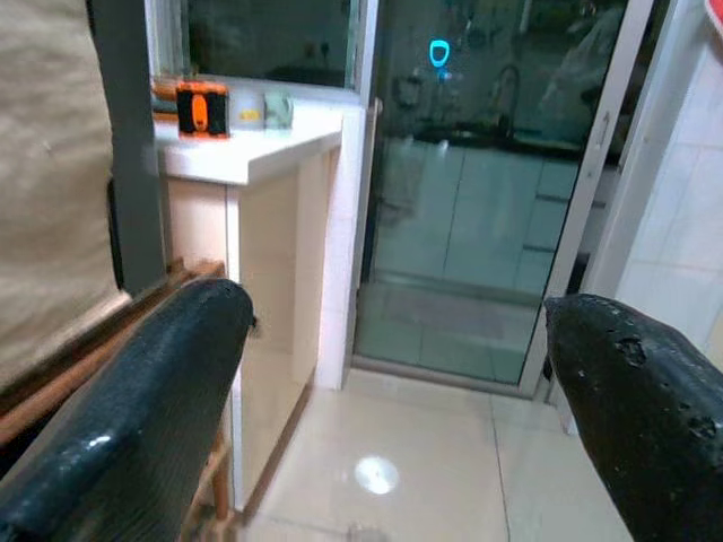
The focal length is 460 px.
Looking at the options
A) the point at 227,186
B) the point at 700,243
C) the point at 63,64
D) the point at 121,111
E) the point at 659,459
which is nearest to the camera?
the point at 659,459

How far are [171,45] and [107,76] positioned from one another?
31.40 inches

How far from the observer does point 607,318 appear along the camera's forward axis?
81mm

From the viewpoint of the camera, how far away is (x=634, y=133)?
1.071 meters

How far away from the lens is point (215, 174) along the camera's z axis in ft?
2.113

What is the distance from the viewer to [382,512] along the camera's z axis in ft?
3.175

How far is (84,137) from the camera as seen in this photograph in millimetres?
418

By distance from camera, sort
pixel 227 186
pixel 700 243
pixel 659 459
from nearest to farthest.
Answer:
1. pixel 659 459
2. pixel 227 186
3. pixel 700 243

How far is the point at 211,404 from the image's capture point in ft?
0.260

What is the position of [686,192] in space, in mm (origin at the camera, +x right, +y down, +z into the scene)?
(689, -160, 986)

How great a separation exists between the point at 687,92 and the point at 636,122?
0.139 m

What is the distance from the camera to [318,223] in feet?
3.510

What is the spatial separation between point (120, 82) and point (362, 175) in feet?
2.338

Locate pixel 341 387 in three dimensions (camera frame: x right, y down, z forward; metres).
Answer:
(-0.061, 0.343, 1.317)

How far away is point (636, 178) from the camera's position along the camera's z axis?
3.444ft

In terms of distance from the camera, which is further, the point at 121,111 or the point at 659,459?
the point at 121,111

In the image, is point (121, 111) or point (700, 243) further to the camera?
point (700, 243)

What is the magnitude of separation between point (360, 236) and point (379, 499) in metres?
0.620

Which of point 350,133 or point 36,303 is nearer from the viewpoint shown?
point 36,303

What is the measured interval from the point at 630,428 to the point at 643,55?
124.9 centimetres

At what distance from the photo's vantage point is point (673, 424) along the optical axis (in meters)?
0.064

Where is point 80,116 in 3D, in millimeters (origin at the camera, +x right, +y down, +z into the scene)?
(-253, -135, 412)

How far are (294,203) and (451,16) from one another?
60.3 centimetres
